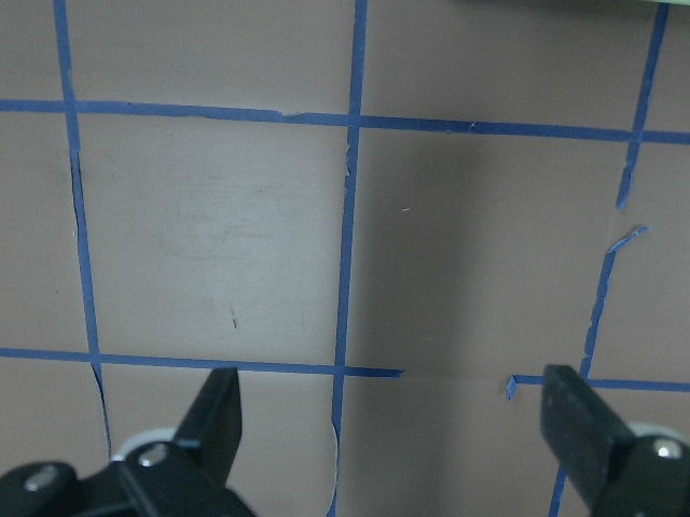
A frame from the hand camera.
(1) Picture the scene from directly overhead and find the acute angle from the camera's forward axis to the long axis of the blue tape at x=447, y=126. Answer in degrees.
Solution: Around 89 degrees
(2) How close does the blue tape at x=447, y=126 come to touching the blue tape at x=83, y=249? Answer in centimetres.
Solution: Around 25 cm
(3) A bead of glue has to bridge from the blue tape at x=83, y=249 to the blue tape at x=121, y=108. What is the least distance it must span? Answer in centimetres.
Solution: Around 4 cm
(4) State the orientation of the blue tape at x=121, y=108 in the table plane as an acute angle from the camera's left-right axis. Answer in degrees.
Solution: Around 3 degrees
